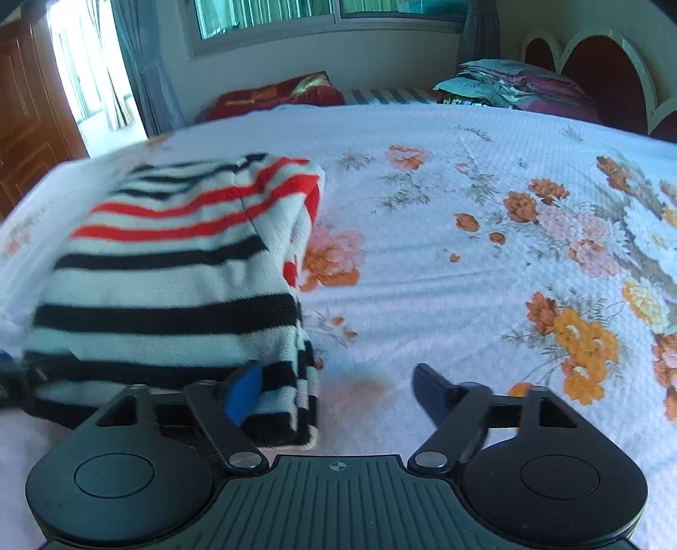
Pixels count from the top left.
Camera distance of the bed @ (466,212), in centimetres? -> I'd say 25.7 centimetres.
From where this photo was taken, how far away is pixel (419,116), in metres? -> I'd say 0.420 metres.
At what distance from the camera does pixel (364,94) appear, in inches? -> Around 58.2 inches.
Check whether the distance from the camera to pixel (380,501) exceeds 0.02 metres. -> yes
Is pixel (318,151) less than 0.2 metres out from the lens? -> no
